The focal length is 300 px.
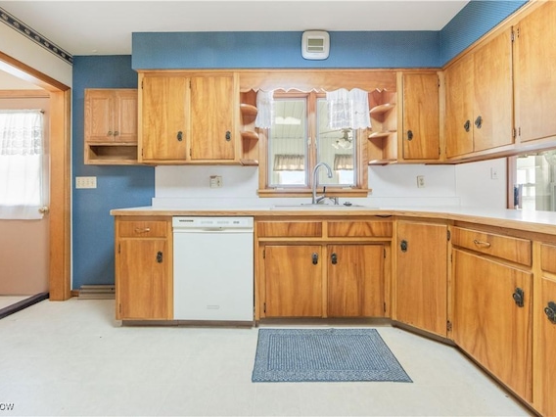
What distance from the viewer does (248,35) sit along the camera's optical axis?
8.27 ft

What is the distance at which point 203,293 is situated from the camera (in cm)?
223

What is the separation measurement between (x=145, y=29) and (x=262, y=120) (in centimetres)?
122

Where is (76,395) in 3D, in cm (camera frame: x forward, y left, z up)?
(150, 102, -95)

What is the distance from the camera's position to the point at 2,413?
1.38 metres

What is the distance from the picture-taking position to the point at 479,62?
6.95 feet

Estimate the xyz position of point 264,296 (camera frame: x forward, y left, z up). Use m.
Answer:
(2.26, 0.10, -0.66)

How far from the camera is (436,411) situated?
4.65 ft

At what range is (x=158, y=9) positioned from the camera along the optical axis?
2218 millimetres

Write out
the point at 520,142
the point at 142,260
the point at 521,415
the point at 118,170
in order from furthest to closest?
the point at 118,170
the point at 142,260
the point at 520,142
the point at 521,415

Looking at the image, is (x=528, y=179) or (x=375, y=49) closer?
(x=375, y=49)

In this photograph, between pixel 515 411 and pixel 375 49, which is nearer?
pixel 515 411

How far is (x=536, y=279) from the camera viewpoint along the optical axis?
1.32 m

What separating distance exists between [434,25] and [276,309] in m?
2.63

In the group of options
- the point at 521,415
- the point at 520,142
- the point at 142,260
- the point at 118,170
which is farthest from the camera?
the point at 118,170

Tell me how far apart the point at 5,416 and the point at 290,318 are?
5.41 feet

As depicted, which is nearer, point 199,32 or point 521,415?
point 521,415

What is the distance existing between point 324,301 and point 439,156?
1.57 metres

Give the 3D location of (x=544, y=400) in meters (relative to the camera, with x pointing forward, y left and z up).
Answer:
(1.29, -1.13, -0.81)

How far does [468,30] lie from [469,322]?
2.03 meters

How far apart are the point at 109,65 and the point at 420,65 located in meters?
2.92

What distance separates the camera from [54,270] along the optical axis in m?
2.88

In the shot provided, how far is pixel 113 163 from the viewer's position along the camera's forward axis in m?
2.77
